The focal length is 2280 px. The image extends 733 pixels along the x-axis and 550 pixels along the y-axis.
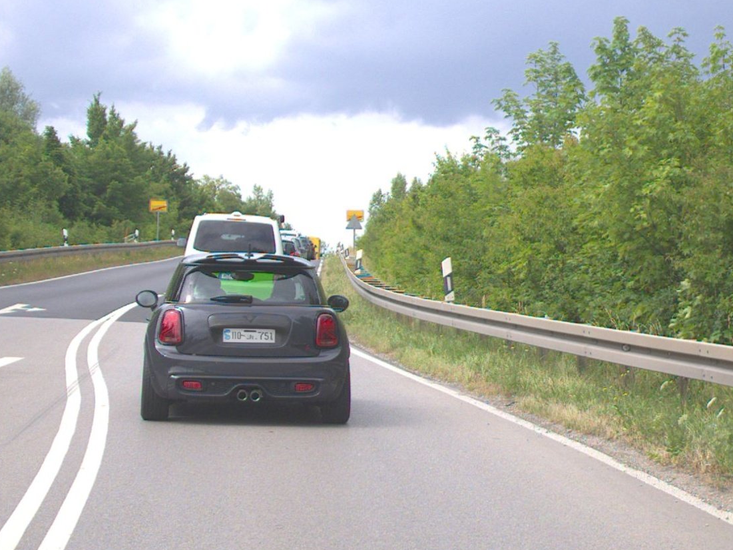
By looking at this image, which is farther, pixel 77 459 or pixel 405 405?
pixel 405 405

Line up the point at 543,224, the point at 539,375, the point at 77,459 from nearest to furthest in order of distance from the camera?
the point at 77,459
the point at 539,375
the point at 543,224

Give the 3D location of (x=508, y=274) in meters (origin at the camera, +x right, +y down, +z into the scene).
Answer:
(2.18, -0.02, 34.95)

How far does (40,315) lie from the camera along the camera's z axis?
124 feet

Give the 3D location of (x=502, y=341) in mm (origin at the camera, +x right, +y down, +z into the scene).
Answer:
(1713, 829, 28569)

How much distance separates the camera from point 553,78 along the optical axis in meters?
39.0

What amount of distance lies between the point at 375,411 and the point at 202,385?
99.0 inches

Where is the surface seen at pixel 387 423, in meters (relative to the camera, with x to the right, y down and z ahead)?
(0.18, 1.25, 19.32)

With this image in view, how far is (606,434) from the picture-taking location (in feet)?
59.8

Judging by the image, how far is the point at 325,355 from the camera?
59.4 feet

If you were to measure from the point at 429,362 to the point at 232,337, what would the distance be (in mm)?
10424

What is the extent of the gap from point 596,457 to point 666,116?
33.9ft

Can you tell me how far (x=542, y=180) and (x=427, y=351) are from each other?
6424 mm

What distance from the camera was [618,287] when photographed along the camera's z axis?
2905cm

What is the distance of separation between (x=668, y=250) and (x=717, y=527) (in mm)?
14124

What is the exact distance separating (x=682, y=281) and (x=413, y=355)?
4.82 m

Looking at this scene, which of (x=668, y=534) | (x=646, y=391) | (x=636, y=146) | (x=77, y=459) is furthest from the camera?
(x=636, y=146)

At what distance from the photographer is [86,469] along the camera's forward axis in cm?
1497

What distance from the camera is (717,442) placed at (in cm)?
1661

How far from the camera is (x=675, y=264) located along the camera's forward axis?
85.3 ft

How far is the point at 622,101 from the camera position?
26.6 meters

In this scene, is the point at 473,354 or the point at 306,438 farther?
the point at 473,354

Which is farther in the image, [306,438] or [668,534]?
[306,438]
